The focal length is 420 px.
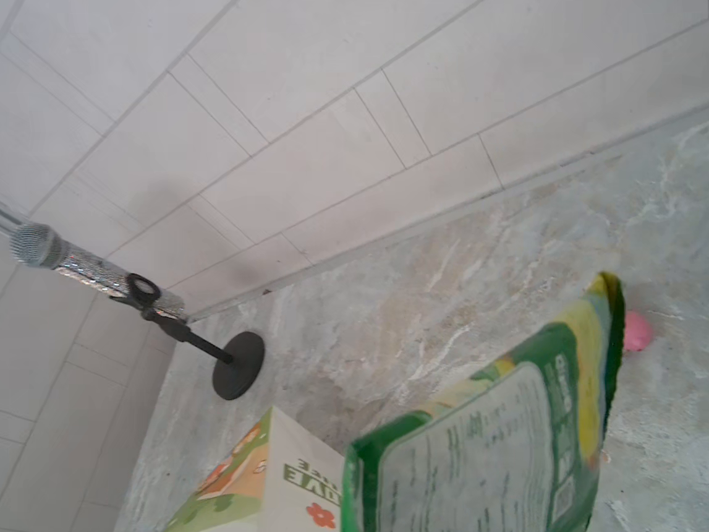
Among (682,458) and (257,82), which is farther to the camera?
(257,82)

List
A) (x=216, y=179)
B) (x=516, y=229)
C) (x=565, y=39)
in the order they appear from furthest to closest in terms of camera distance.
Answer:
1. (x=216, y=179)
2. (x=516, y=229)
3. (x=565, y=39)

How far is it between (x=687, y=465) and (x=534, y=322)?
17.0 centimetres

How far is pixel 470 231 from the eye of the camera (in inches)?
22.12

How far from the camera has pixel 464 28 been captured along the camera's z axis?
1.455 feet

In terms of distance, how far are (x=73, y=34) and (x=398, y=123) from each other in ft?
1.22

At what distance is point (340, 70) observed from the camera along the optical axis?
48.4cm

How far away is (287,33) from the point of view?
46.5cm

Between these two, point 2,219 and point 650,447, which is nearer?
point 650,447

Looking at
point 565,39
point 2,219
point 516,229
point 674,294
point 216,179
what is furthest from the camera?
point 2,219

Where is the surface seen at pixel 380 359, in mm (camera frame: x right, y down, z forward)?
(33, 117, 534)

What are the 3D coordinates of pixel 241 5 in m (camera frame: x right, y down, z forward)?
(-0.113, -0.239, 0.451)

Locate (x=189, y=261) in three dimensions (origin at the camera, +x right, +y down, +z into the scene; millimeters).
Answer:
(-312, -2, 787)

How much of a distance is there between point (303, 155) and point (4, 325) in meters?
0.60

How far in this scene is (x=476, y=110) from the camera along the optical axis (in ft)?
1.64

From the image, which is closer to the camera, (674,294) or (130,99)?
(674,294)

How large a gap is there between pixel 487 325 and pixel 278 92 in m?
0.35

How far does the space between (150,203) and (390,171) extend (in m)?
0.39

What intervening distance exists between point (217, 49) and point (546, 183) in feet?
1.34

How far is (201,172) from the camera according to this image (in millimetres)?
615

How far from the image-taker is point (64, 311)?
0.78m

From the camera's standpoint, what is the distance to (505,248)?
20.15 inches

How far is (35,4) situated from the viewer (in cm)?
47.3
